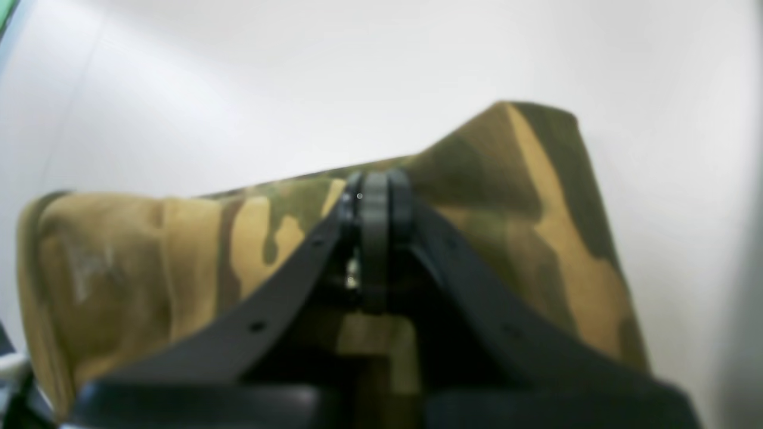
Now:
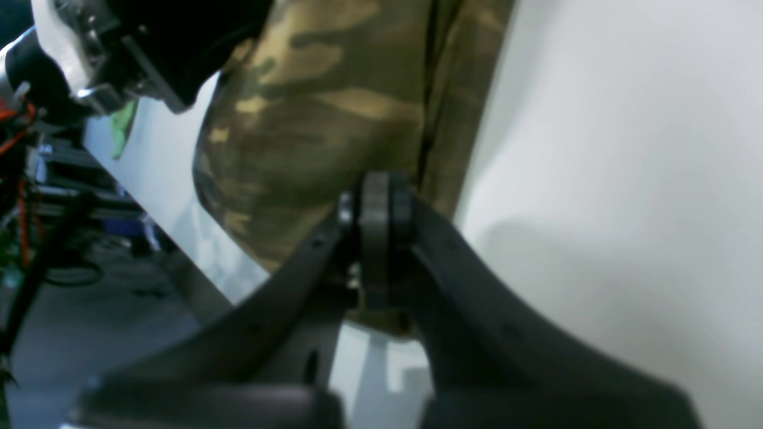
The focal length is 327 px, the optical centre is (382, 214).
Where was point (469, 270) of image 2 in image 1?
on the gripper
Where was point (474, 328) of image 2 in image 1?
on the gripper
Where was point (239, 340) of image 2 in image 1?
on the gripper
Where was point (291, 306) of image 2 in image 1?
on the gripper
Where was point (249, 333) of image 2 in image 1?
on the gripper
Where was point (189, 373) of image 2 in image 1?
on the gripper
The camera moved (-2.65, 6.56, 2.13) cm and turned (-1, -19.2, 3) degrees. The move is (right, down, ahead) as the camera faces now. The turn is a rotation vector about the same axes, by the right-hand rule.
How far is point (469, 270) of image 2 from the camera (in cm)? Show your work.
Same point in image 1: it moves with the camera, so can't triangulate
Depth by eye: about 7.2 cm
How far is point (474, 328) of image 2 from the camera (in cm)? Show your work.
Same point in image 1: it moves with the camera, so can't triangulate
Depth by eye: about 5.9 cm
